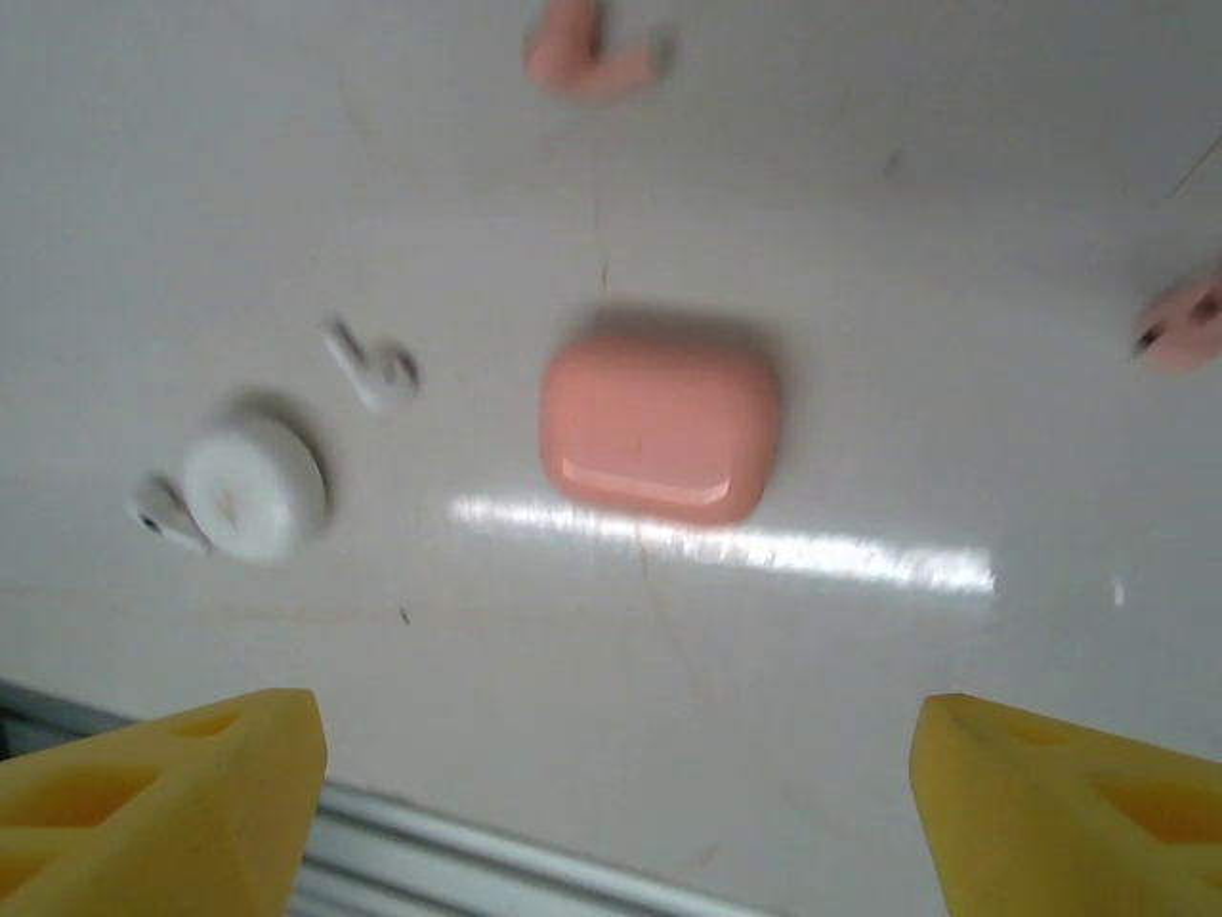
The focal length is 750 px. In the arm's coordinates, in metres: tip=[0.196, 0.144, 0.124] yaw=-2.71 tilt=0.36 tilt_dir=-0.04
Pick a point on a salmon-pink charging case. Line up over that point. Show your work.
Salmon-pink charging case: at (661, 425)
Spot straight below the gripper: (743, 490)
Error right in the image: about -0.021 m
Error up in the image: about 0.015 m
Image right, in the arm's axes = (cos(yaw), sin(yaw)) = (cos(-2.71), sin(-2.71)) = (-0.908, -0.418)
Image up, in the arm's axes = (-sin(yaw), cos(yaw)) = (0.418, -0.908)
Move = error right * image right + error up * image up = -0.021 * (-0.908, -0.418) + 0.015 * (0.418, -0.908) = (0.025, -0.005) m
New position = tip + move = (0.196, 0.144) + (0.025, -0.005) = (0.221, 0.139) m
Length of the move = sqrt(0.025^2 + (-0.005)^2) = 0.025 m
Already lined up (within 0.02 m)? 0.025 >= 0.02, so no
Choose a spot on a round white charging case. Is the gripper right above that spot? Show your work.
Round white charging case: at (252, 490)
Spot straight below the gripper: (743, 490)
Error right in the image: about -0.155 m
Error up in the image: about -0.019 m
Image right, in the arm's axes = (cos(yaw), sin(yaw)) = (cos(-2.71), sin(-2.71)) = (-0.908, -0.418)
Image up, in the arm's axes = (-sin(yaw), cos(yaw)) = (0.418, -0.908)
Move = error right * image right + error up * image up = -0.155 * (-0.908, -0.418) + (-0.019) * (0.418, -0.908) = (0.133, 0.082) m
New position = tip + move = (0.196, 0.144) + (0.133, 0.082) = (0.329, 0.226) m
Length of the move = sqrt(0.133^2 + 0.082^2) = 0.156 m
Lined up (within 0.02 m)? 0.156 >= 0.02, so no
